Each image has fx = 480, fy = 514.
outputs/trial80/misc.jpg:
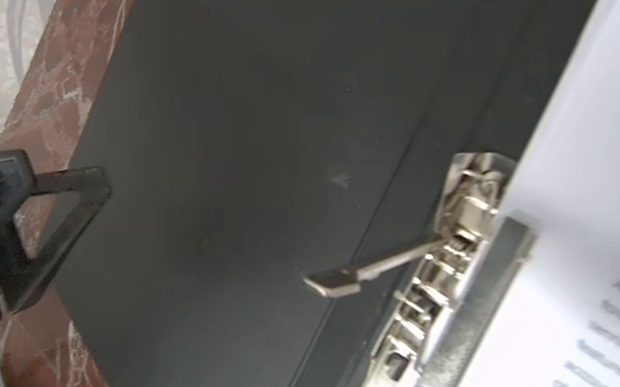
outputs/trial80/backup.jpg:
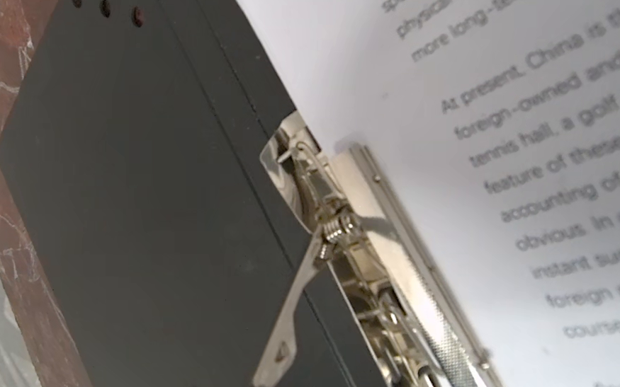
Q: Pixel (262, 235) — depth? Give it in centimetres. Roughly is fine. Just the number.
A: 17
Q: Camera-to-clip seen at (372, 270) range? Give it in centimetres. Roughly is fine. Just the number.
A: 14
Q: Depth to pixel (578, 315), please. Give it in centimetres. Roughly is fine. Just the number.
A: 12
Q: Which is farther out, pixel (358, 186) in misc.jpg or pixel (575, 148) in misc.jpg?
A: pixel (358, 186) in misc.jpg
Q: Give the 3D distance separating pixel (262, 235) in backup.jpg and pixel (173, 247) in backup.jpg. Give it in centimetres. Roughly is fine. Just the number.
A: 6
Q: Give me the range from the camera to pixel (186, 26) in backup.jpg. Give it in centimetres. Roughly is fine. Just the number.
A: 16
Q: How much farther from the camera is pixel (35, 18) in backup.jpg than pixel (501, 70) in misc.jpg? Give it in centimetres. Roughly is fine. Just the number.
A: 4
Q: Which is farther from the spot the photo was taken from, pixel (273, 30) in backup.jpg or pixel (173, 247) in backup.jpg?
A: pixel (173, 247) in backup.jpg
